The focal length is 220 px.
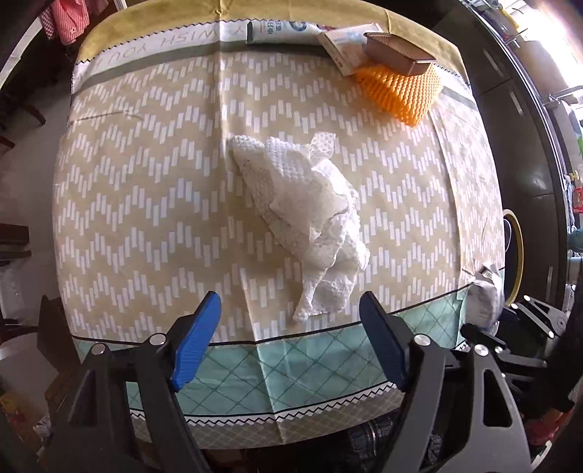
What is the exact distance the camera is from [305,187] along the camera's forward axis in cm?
13.0

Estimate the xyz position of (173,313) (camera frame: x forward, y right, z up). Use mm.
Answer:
(153, -92, -59)

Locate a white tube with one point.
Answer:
(284, 31)

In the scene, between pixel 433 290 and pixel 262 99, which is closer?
pixel 262 99

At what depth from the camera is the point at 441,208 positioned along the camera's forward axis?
0.204m

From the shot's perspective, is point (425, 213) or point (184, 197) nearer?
point (184, 197)

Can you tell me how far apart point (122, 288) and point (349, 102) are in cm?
26.6

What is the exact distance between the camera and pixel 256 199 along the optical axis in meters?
0.165

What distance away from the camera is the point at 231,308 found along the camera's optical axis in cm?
16.2

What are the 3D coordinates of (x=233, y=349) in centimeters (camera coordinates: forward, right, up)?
(16.1, -4.5, -9.0)

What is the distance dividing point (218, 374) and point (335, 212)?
0.523ft

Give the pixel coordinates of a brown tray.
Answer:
(399, 52)

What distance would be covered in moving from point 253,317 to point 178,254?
75 millimetres

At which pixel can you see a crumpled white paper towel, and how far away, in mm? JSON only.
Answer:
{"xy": [310, 222], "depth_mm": 139}

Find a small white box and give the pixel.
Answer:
(344,47)

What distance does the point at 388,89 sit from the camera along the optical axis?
0.164 m

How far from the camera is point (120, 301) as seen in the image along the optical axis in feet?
0.470

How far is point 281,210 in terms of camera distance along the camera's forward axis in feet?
0.518

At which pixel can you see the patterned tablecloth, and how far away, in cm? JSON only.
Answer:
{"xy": [145, 189], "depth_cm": 15.0}

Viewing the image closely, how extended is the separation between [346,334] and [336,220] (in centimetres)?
10.9

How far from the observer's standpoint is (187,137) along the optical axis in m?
0.157
